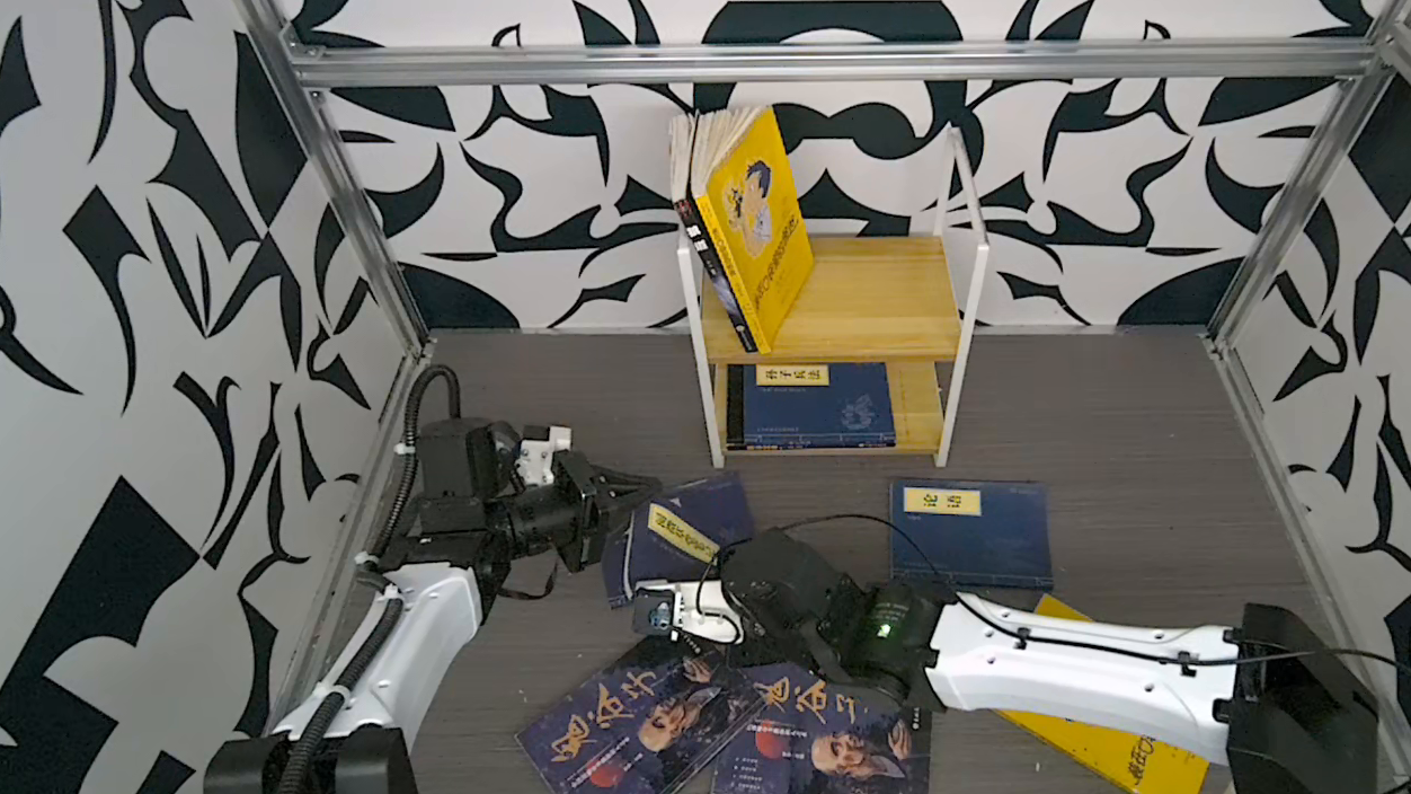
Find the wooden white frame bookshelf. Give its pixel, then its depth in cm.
(871, 351), 94.2 cm
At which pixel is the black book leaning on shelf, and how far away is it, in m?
(690, 209), 0.784 m
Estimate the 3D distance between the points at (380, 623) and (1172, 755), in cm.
74.0
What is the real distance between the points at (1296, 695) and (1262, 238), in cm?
85.1
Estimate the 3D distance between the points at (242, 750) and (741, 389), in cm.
72.2
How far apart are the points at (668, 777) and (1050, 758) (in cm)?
38.2
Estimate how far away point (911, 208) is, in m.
1.131
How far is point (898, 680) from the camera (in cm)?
57.6
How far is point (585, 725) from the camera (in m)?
0.858
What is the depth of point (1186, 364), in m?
1.247
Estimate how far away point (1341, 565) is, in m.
1.047
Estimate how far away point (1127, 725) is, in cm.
50.6
